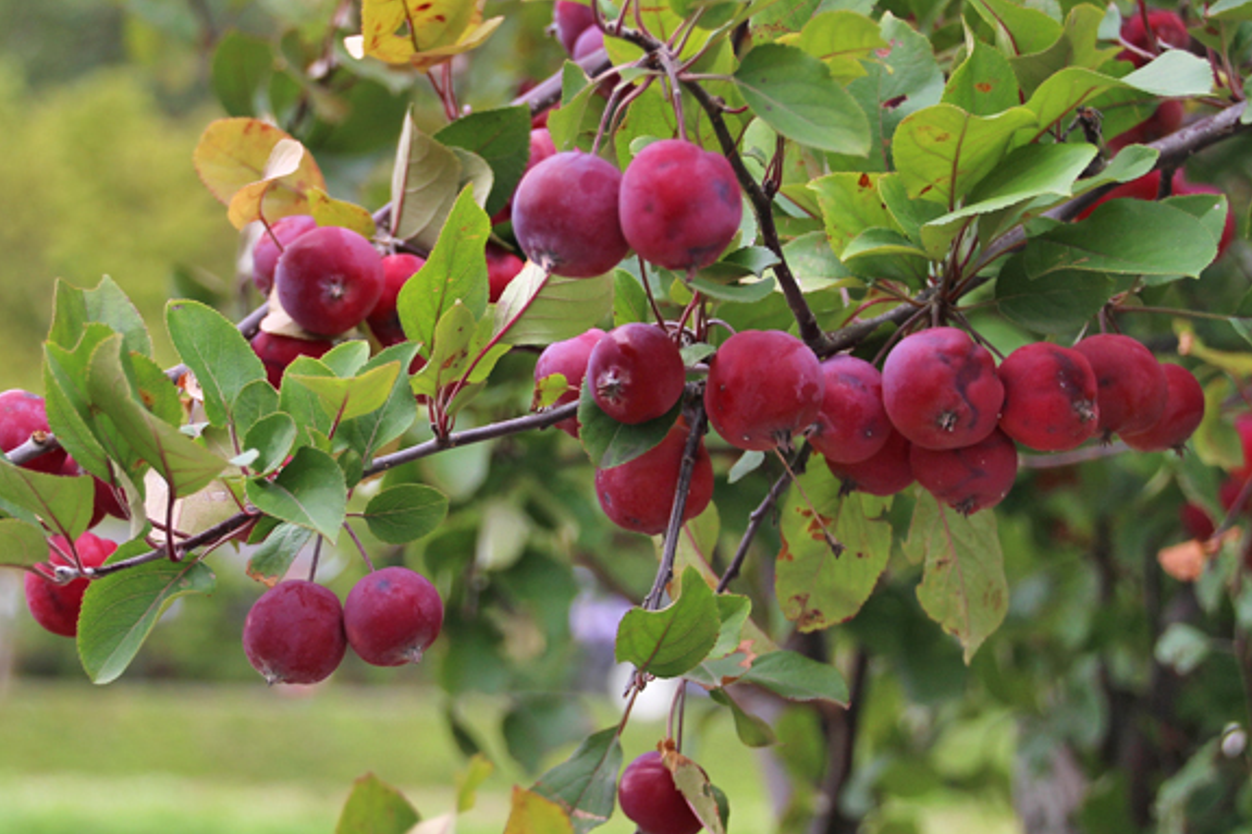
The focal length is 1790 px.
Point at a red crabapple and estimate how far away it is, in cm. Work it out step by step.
Position in the image: (941, 388)
Edges: (891, 349), (991, 432)
Apparent size = √((991 - 891)² + (432 - 349)²) = 130 px
Actual size ≈ 2.8 cm
Distance = focal length × actual size / apparent size = 1790 × 2.8 / 130 = 38.6 cm
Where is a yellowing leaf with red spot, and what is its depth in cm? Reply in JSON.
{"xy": [421, 1], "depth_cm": 39.9}
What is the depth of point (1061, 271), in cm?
40.6
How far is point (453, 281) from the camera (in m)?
0.393
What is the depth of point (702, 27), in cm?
38.2
